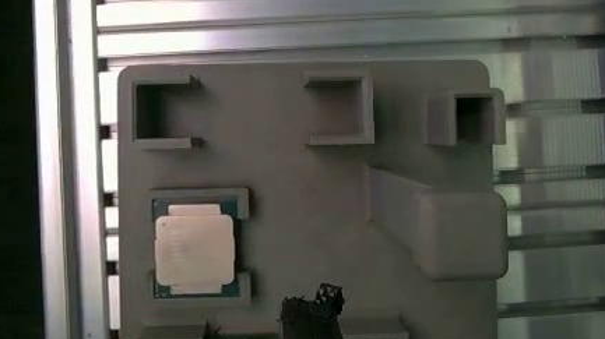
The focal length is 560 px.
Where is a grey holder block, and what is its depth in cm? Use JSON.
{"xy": [472, 106], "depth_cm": 30.7}
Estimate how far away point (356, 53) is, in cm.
33.3
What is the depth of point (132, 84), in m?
0.281
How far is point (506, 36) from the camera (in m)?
0.334
